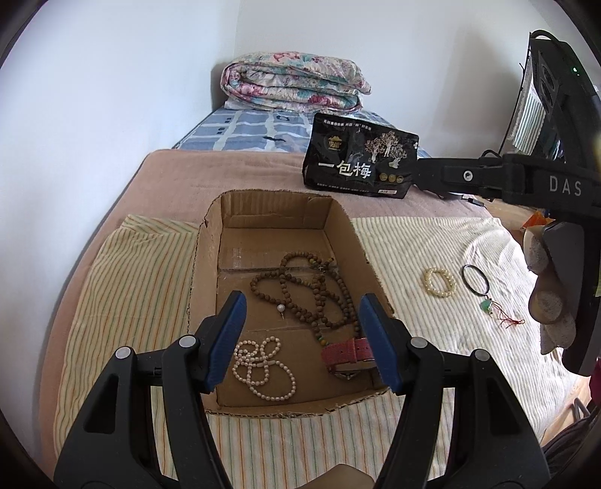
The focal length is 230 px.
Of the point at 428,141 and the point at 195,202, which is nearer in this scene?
the point at 195,202

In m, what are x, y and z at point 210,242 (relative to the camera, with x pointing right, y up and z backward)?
(-0.107, -0.005, -0.261)

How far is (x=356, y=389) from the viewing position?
0.616 ft

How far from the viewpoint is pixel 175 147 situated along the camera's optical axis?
23.46 inches

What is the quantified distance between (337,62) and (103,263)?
1176 mm

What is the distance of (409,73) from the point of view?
125.9 cm

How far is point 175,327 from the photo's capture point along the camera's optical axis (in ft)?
0.681

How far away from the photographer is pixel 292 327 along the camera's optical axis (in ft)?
0.758

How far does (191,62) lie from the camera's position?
0.573m

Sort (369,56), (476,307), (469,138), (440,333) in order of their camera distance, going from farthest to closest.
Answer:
1. (469,138)
2. (369,56)
3. (476,307)
4. (440,333)

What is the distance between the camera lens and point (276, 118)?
2.900 ft

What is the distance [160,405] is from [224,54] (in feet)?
4.660

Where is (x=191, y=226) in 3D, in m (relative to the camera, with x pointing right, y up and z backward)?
(-0.165, 0.017, -0.321)

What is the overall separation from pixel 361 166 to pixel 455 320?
327 mm

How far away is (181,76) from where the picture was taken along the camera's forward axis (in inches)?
21.31

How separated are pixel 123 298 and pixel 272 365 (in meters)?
0.194

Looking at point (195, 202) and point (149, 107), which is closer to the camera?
point (195, 202)

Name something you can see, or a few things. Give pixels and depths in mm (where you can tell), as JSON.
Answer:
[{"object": "cardboard box", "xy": [210, 263], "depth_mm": 249}, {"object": "brown bead necklace", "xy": [312, 293]}, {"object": "pink watch strap", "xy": [348, 354], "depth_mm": 165}, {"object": "green pendant", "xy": [479, 288], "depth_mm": 305}, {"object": "pearl necklace", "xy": [263, 367]}]
